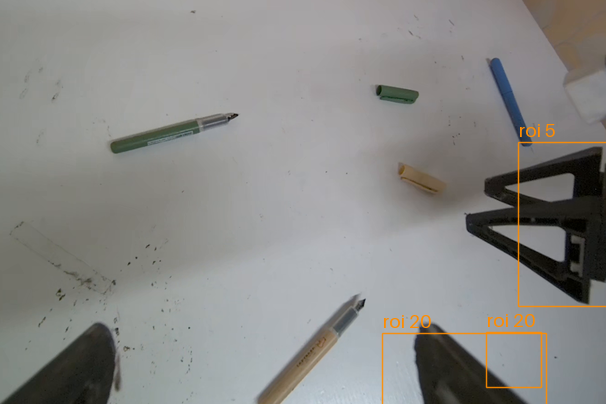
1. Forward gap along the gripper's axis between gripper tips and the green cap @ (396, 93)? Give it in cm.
32.4 cm
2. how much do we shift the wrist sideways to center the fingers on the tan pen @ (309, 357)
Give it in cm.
3.8 cm to the right
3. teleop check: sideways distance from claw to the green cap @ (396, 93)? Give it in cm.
17.0 cm to the right
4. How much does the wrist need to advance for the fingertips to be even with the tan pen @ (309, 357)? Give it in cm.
9.9 cm
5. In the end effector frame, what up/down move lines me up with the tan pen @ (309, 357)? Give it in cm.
15.7 cm down
